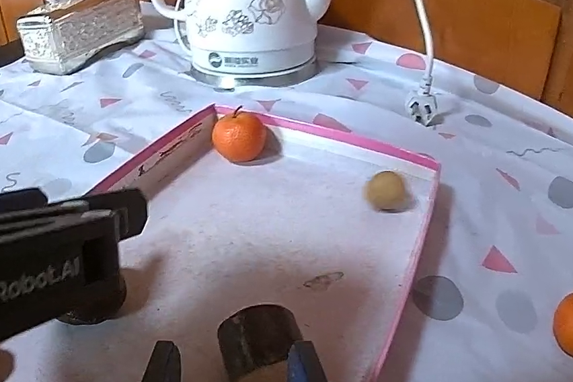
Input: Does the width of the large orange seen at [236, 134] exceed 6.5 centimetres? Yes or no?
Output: No
